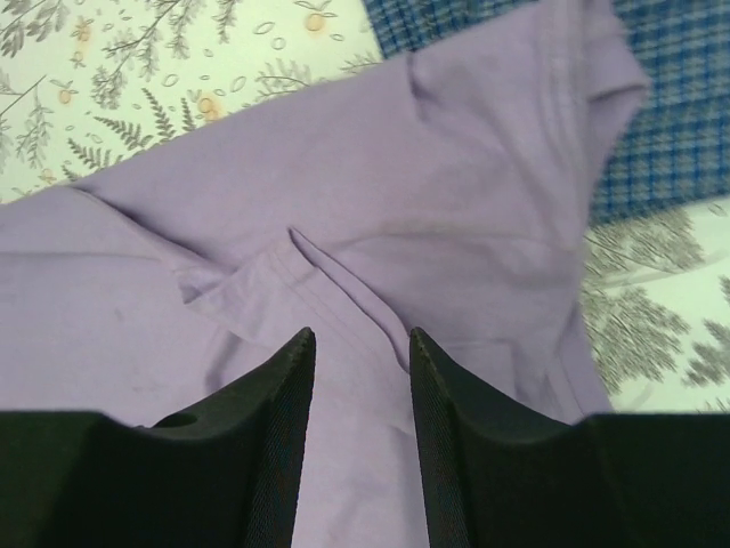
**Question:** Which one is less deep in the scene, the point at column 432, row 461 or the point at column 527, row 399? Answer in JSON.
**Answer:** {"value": "point at column 432, row 461"}

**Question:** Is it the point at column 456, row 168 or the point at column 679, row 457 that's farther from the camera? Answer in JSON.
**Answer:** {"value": "point at column 456, row 168"}

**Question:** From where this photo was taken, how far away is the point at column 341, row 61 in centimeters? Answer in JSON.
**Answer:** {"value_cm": 22.2}

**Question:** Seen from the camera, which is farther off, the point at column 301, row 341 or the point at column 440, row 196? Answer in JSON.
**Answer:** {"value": "point at column 440, row 196"}

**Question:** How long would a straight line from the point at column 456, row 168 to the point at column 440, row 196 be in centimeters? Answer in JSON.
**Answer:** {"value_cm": 1.4}

